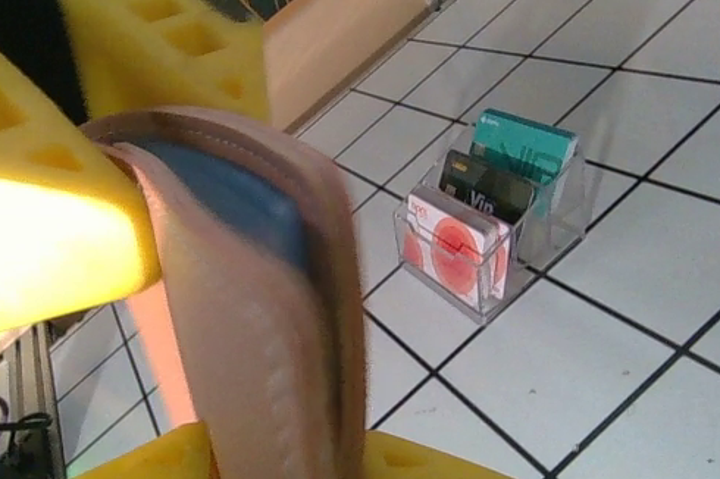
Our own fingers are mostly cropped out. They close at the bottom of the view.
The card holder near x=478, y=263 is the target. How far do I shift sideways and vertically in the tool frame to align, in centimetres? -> right by 13.1, down by 10.7
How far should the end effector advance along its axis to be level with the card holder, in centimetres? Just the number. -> 26.8
